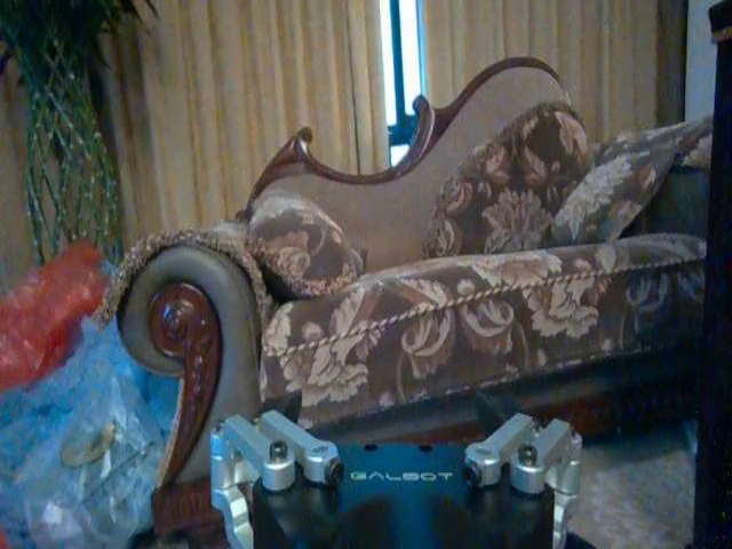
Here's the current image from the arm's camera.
**Calculate the distance from pixel column 605, row 527 to pixel column 44, row 214. Give it in m. No need to be exact. Number only.**
2.1

**how far apart pixel column 663, row 496 and pixel column 475, row 244
Give it in m. No need to be exact. Number only.**
0.8

**Of pixel column 621, row 212 and pixel column 475, row 244, which one is farther from the camera?**
pixel column 475, row 244

**Find the depth of pixel column 605, row 527. Give it in m. No need to be exact. Number only.**
0.9

**Depth check: which is nearer the camera, pixel column 424, row 264 or pixel column 580, row 153?**
pixel column 424, row 264

**Which has more distance from the camera: pixel column 663, row 496 or pixel column 44, row 214?**
pixel column 44, row 214

**Let me check the distance from pixel column 424, row 264 to pixel column 580, row 153. Give it in m. No need to be exact. Number only.**
1.0

